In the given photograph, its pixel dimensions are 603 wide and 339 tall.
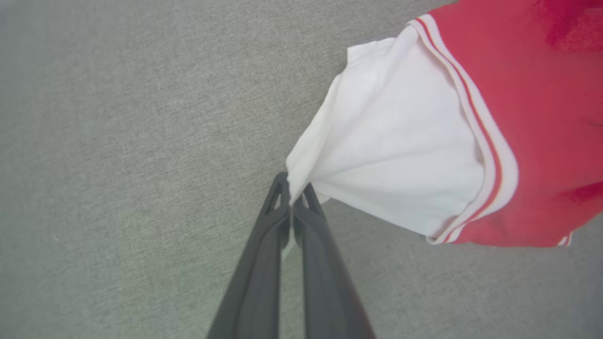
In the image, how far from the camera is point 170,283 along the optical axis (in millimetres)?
144

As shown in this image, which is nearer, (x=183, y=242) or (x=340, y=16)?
(x=183, y=242)

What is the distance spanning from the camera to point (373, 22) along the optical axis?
0.174m

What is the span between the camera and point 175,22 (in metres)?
0.186

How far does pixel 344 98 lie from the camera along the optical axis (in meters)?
0.138

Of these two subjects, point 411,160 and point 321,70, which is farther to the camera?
point 321,70

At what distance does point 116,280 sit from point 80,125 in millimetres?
119

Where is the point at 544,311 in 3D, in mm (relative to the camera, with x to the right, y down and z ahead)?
(169, 103, 145)

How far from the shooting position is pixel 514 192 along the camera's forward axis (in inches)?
5.58

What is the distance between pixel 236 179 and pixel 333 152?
2.65 inches

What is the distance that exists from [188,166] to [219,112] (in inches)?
1.71

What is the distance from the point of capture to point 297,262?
14.2 cm

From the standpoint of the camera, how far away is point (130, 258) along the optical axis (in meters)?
0.147

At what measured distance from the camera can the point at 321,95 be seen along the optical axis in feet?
0.533

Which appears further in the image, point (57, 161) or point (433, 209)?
point (57, 161)

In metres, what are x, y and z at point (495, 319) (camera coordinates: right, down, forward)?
(0.130, 0.105, 0.144)

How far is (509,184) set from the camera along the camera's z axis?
0.463 feet

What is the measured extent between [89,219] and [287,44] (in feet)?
0.618

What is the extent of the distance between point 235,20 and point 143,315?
0.221 meters

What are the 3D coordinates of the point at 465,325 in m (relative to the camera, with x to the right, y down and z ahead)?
(0.108, 0.106, 0.143)

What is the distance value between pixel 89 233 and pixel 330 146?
17.3cm
